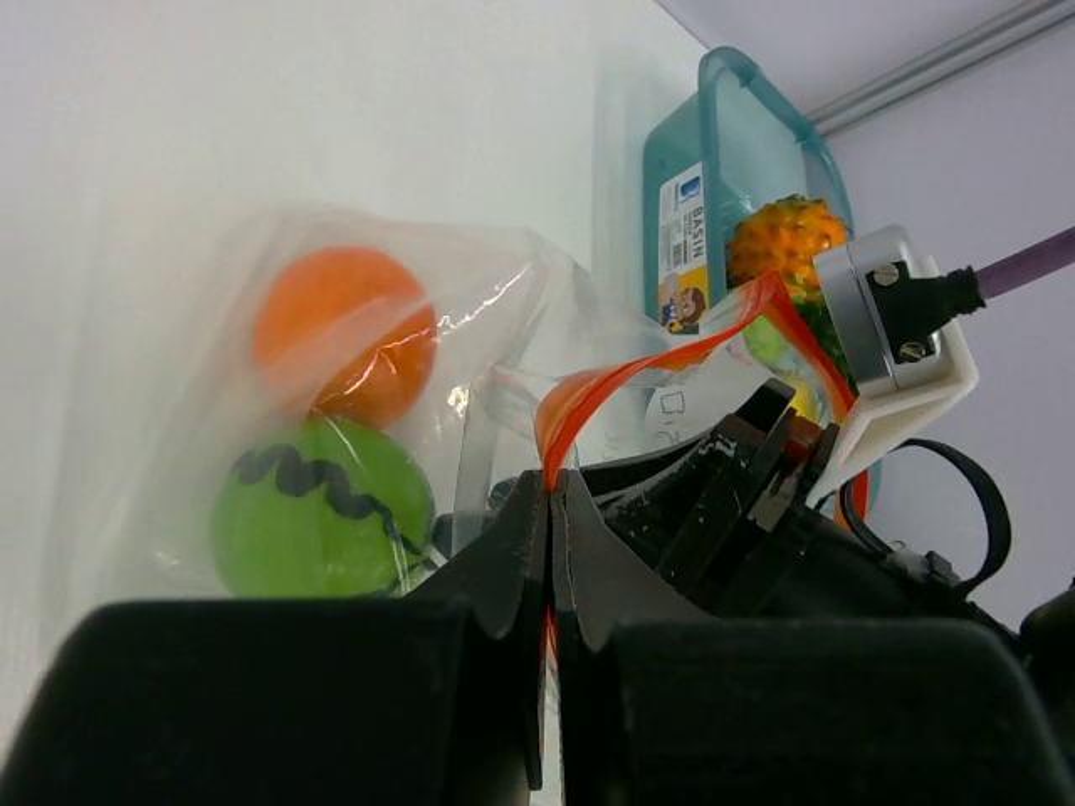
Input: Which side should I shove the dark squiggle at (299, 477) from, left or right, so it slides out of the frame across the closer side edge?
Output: right
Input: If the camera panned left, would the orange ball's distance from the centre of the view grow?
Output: no
